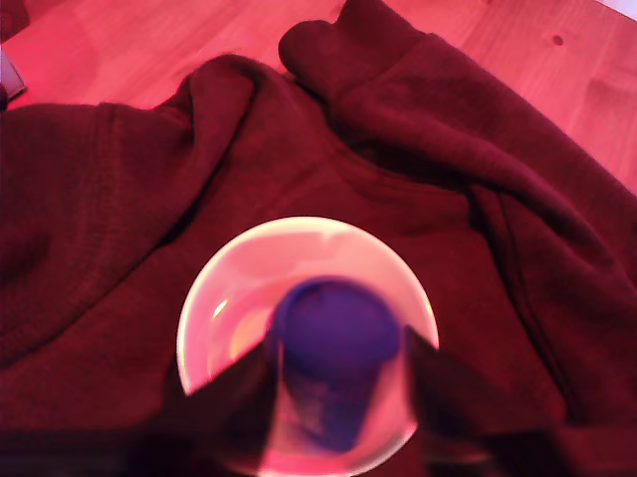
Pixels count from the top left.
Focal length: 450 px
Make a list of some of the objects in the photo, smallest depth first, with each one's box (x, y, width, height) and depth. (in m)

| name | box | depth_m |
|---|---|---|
| white bowl | [177, 217, 262, 260] | 0.162 |
| dark red sweatshirt | [0, 0, 637, 428] | 0.237 |

